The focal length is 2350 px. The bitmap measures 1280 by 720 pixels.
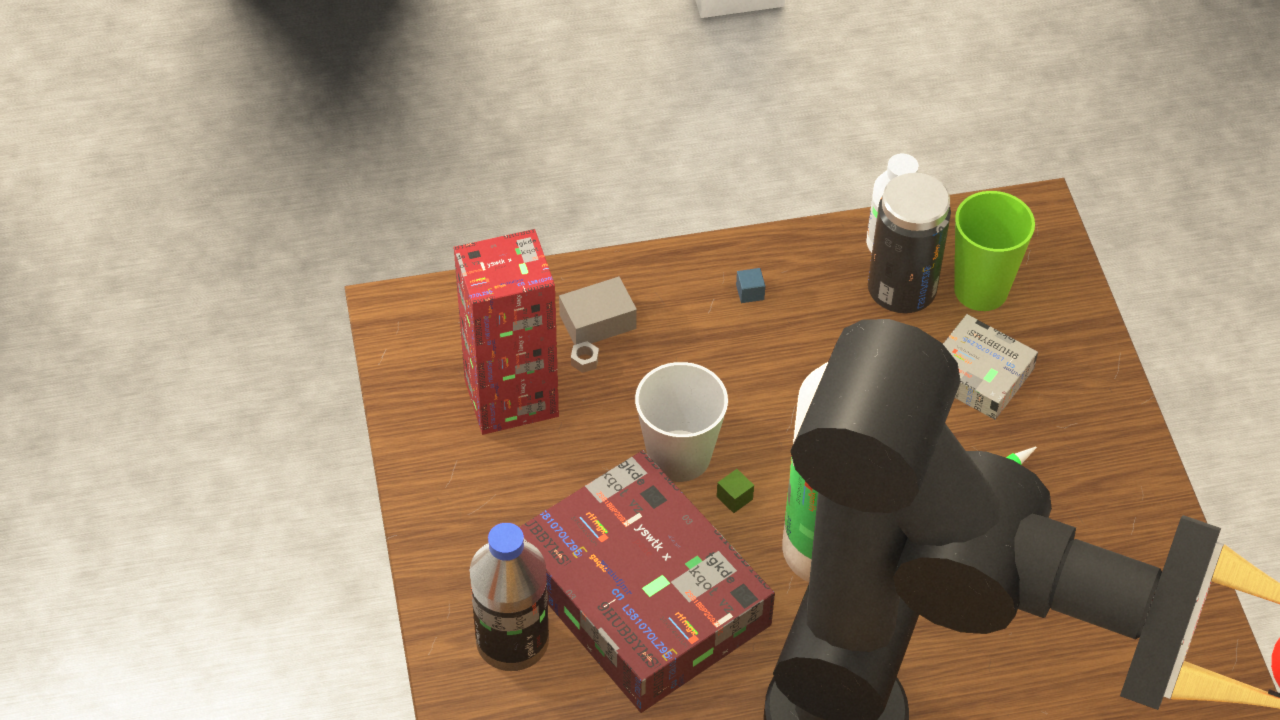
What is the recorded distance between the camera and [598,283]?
2345mm

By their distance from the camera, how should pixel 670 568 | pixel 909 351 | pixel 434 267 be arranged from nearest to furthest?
pixel 909 351, pixel 670 568, pixel 434 267

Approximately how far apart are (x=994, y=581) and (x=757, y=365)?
2.020 ft

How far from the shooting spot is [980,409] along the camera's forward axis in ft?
7.515

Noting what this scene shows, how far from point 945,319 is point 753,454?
0.849 feet

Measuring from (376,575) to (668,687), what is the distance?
1.166 meters

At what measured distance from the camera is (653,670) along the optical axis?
6.731 ft

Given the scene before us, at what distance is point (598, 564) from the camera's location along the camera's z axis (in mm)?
2116

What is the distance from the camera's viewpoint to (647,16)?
12.594ft

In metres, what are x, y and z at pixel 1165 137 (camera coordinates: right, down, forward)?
(0.826, -0.350, 3.690)

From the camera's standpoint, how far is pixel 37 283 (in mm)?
3491

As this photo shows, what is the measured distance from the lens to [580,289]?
234.1cm

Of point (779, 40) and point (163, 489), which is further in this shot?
point (779, 40)

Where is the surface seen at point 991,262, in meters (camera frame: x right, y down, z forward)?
(0.343, -0.095, 2.293)

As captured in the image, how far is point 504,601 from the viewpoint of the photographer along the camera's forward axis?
79.54 inches

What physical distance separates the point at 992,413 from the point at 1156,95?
63.38 inches

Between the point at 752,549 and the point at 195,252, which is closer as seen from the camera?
the point at 752,549
